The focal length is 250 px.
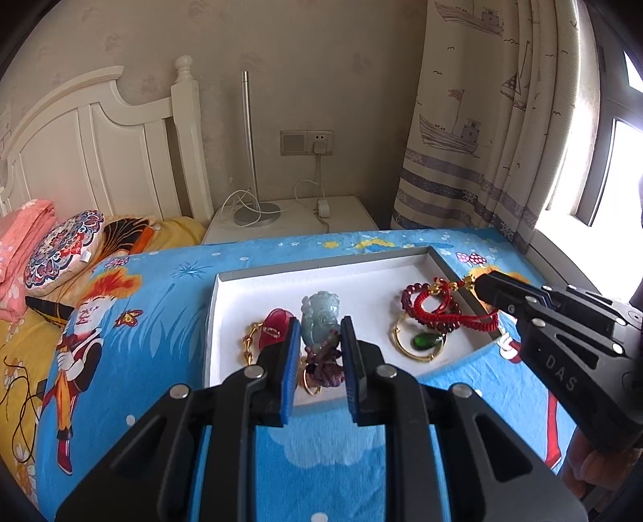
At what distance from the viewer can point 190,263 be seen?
0.324 meters

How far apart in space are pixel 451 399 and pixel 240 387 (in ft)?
0.216

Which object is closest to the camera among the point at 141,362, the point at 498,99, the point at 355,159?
the point at 141,362

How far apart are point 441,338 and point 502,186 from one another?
1.325 ft

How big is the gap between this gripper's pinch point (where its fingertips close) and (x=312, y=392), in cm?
10.1

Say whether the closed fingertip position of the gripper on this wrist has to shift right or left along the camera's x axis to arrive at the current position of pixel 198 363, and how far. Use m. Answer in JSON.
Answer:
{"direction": "left", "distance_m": 0.122}

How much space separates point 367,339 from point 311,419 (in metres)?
0.100

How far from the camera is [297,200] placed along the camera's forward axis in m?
0.846

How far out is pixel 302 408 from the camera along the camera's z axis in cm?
16.8

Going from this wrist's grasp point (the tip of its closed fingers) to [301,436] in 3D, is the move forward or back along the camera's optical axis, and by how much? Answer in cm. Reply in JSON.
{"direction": "forward", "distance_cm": 3.6}

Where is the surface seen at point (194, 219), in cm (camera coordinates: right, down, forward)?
(-44.0, -16.0, 78.1)

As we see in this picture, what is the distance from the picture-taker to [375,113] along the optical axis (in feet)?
2.346

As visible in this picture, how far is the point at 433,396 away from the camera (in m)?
0.068

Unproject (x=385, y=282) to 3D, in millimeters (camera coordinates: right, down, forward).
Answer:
(84, 23, 310)

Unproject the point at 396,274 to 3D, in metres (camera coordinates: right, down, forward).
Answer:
(0.102, 0.013, 0.322)

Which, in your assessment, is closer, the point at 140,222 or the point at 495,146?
the point at 495,146

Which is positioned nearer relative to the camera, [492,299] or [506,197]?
[492,299]

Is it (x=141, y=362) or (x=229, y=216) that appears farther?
(x=229, y=216)

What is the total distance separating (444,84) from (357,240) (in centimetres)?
47.6

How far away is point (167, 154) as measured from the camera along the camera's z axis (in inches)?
25.59

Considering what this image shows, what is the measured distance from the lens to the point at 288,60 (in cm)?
57.2

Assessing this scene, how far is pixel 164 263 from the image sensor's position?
325 millimetres

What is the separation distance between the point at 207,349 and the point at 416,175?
2.010 ft

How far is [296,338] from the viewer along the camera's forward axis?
0.338 ft

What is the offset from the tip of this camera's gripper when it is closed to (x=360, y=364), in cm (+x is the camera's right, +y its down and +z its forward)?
(1.5, 0.1, -4.9)

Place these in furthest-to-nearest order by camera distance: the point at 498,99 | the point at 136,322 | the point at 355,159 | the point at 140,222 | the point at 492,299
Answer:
1. the point at 355,159
2. the point at 140,222
3. the point at 498,99
4. the point at 136,322
5. the point at 492,299

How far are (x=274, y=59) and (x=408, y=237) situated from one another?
68.0 cm
